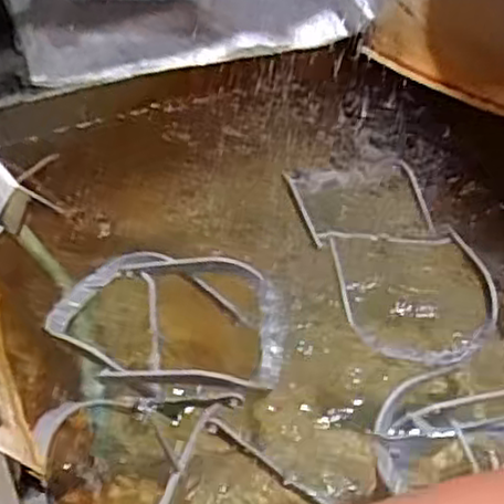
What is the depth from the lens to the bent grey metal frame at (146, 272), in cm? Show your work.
Edge pixels: (45, 317), (283, 337)
True size across the line of sight: about 27.0 cm
Apparent size = sqrt((283 - 45)^2 + (337 - 317)^2) = 239 px
Focal length: about 780 px
Depth = focal length * true size / apparent size = 780 * 27.0 / 239 = 88.1 cm
